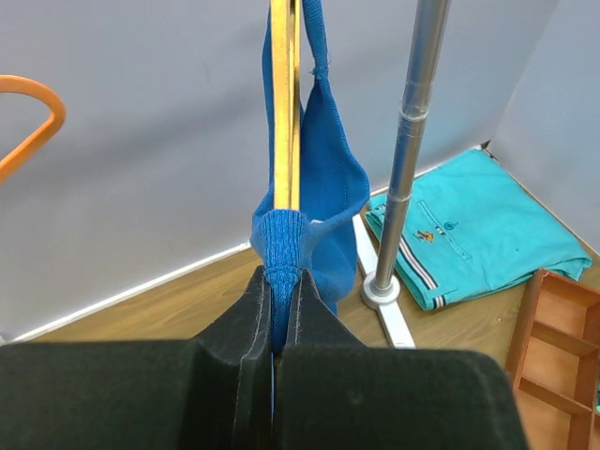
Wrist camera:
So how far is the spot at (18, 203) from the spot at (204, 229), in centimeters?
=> about 24.4 cm
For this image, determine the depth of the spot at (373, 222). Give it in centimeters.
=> about 63.4 cm
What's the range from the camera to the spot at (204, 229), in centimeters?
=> about 59.2 cm
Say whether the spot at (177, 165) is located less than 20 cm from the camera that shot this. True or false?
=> false
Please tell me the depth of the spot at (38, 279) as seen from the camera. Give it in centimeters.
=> about 52.2 cm
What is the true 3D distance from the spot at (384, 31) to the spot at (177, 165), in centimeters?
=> about 31.6 cm
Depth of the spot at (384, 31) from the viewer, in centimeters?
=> about 46.0 cm
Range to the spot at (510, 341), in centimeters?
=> about 53.5 cm
